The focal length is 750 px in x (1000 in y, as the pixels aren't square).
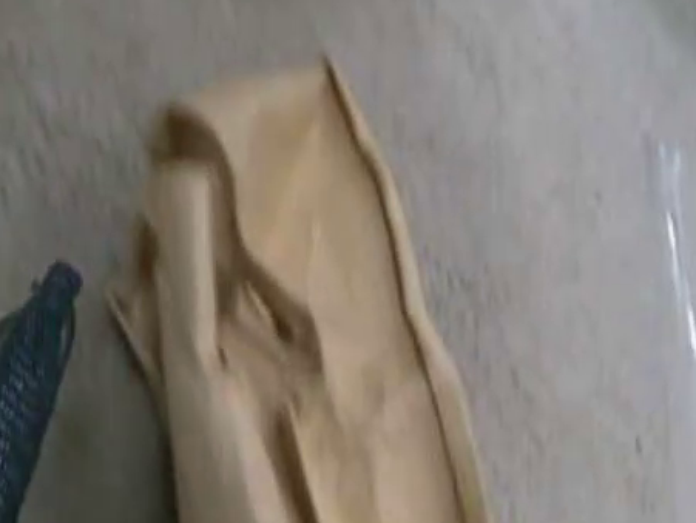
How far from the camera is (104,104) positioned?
8.70 inches

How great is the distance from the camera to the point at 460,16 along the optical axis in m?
0.385

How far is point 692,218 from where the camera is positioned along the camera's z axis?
51.8 centimetres

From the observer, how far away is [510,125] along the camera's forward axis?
38.4 cm

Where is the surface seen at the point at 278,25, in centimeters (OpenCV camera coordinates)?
(-2.6, -6.6, 28.6)

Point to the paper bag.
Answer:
[317,446]

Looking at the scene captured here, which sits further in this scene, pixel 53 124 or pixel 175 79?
pixel 175 79

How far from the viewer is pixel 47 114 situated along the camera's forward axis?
0.207 meters

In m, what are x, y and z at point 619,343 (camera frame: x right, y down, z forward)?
(0.141, 0.032, 0.390)

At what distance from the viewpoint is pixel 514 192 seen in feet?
1.200

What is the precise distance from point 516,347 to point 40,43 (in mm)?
206

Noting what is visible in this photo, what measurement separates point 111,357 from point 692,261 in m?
0.413

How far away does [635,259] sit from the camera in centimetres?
43.3

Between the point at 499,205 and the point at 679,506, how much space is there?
0.152 meters

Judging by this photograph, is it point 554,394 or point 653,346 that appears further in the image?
point 653,346

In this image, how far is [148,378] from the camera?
7.95 inches

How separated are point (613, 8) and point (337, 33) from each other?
30.9cm

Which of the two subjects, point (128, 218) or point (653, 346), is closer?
point (128, 218)
